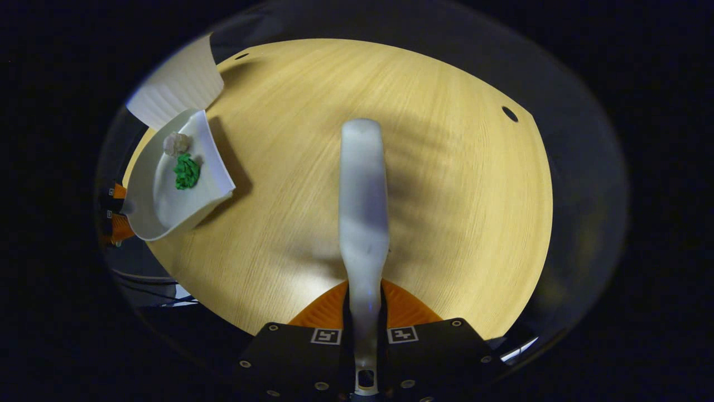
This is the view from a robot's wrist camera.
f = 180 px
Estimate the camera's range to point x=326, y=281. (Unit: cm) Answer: I'd estimate 16.0 centimetres.
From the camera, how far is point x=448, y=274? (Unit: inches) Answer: Looks like 6.3 inches.
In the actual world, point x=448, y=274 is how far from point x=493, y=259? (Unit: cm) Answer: approx 6.9 centimetres
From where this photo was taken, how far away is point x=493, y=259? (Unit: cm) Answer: It's about 16.3 centimetres away.
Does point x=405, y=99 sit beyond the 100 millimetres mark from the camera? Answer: Yes
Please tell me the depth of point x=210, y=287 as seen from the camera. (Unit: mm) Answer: 157 millimetres, roughly.
